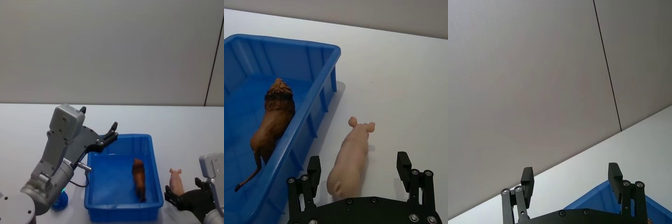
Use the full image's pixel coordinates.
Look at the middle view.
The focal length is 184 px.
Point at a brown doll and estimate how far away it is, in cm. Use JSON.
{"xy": [275, 117], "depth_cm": 19.8}
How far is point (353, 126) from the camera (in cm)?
20.7
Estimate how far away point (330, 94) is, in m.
0.28
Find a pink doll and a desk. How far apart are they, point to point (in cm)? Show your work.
Pink doll: pixel (351, 149), depth ≈ 17.8 cm
Desk: pixel (428, 93), depth ≈ 30.6 cm
Gap in the image plane ≈ 14.4 cm
Depth gap = 30.6 - 17.8 = 12.8 cm
Distance = √(gap in the image plane² + depth gap²) = √(14.4² + 12.8²) = 19.3 cm
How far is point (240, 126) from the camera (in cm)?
25.1
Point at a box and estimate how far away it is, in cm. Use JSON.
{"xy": [331, 51], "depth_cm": 26.4}
